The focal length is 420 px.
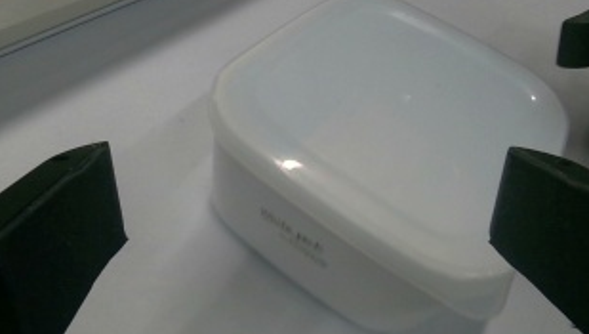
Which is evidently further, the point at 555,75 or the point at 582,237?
the point at 555,75

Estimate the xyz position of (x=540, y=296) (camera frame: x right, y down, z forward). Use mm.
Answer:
(112, 59, 190)

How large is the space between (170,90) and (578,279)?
0.20 m

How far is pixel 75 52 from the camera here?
22.3cm

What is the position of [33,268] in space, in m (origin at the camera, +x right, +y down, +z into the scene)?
(-0.043, 0.017, 0.066)

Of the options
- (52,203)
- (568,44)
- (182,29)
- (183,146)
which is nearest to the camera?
(52,203)

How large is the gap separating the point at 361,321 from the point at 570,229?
99 millimetres

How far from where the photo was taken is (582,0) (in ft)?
1.37

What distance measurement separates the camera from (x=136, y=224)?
6.68 inches

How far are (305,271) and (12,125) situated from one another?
0.492ft

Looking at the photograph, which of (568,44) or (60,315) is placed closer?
(60,315)

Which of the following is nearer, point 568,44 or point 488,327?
point 568,44

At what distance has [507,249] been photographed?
93mm

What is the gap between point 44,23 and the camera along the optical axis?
8.47 inches

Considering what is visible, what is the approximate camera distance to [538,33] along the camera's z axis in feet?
1.16

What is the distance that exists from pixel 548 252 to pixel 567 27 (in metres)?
0.10

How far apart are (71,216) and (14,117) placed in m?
0.15

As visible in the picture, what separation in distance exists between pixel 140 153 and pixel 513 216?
0.16 meters

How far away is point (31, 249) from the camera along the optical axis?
0.07 metres

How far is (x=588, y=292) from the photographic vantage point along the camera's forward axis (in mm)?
75

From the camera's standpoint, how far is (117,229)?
0.303 ft

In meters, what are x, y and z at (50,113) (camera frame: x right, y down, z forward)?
(-0.118, -0.026, 0.195)

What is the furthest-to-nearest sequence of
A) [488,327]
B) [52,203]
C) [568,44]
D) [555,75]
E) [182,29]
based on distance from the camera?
[555,75]
[182,29]
[488,327]
[568,44]
[52,203]
